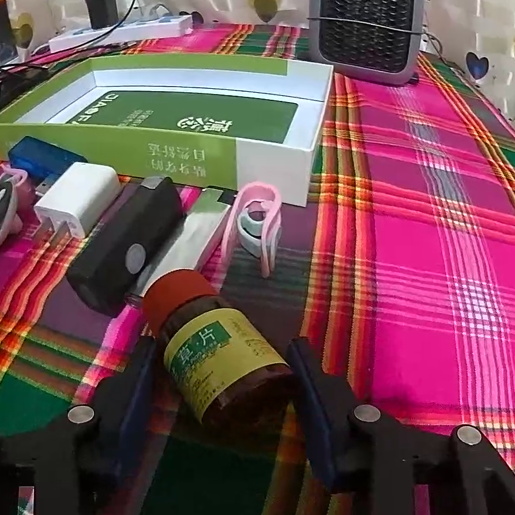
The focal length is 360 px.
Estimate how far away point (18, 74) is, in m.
0.40
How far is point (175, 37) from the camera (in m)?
0.47
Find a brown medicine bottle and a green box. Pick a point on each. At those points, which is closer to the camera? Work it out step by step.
Brown medicine bottle: pixel (233, 378), depth ≈ 8.8 cm
Green box: pixel (204, 120), depth ≈ 25.0 cm
Depths: 8.8 < 25.0
Answer: brown medicine bottle
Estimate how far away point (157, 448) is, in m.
0.11
